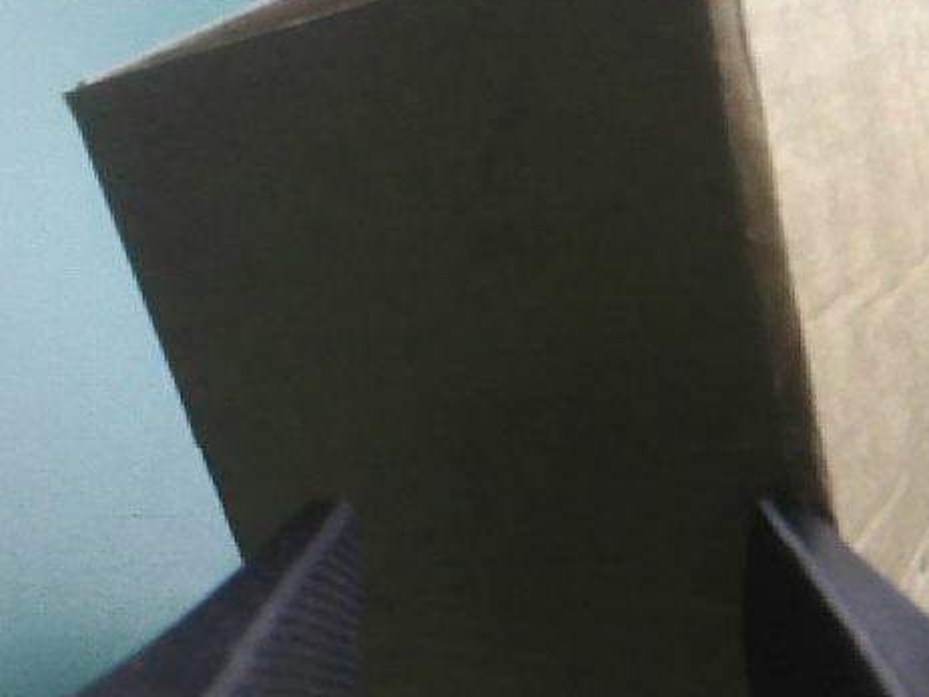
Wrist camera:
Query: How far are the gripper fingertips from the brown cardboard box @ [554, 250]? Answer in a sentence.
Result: The Euclidean distance from the gripper fingertips to the brown cardboard box @ [554, 250] is 0.039 m.
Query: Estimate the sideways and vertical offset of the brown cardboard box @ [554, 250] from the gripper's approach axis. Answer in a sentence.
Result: The in-plane displacement from the gripper axis to the brown cardboard box @ [554, 250] amounts to 0.001 m left and 0.035 m up.
